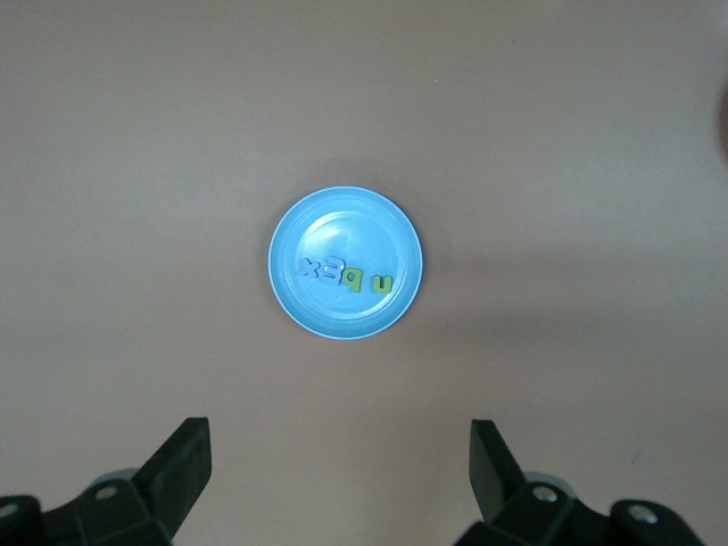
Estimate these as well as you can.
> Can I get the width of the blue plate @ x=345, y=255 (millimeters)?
198 mm.
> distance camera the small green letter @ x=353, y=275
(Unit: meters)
0.592 m.
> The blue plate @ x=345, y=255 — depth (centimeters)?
59.2 cm.
